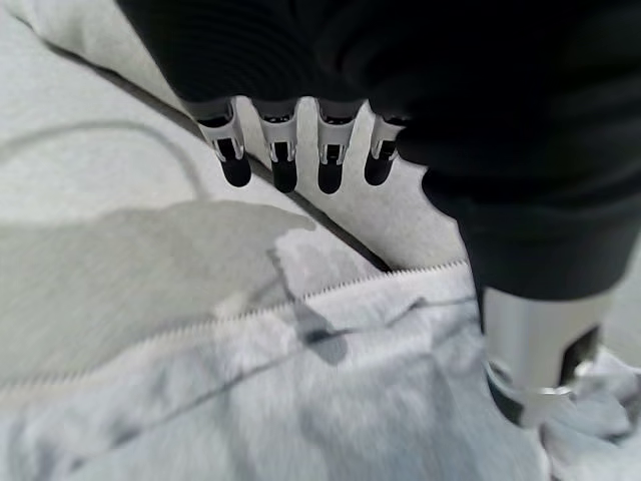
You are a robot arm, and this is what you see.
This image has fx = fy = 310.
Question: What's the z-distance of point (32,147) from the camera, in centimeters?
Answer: About 17.3 centimeters.

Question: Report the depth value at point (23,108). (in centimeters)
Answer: Around 18.4 centimeters.

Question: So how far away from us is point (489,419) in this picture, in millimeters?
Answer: Around 161 millimeters.

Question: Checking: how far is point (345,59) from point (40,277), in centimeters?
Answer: Around 16.2 centimeters, point to point.

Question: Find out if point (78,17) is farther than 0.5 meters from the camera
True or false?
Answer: False.

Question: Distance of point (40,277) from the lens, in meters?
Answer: Point (40,277) sits about 0.140 meters away.

